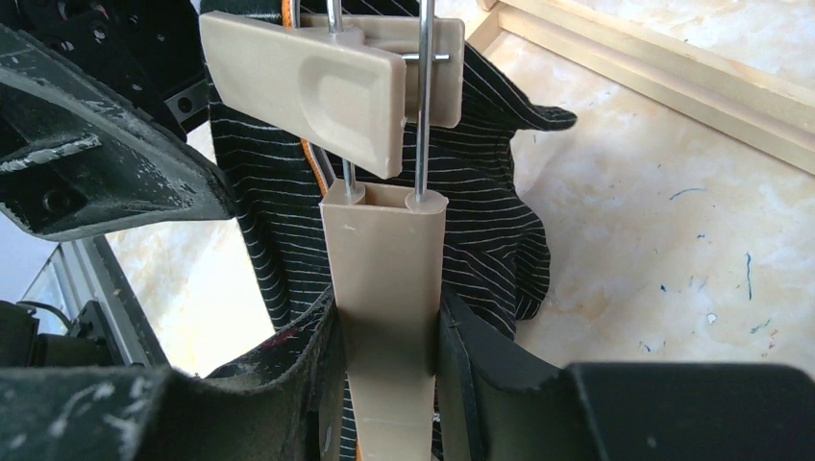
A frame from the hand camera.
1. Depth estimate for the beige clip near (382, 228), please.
98 millimetres
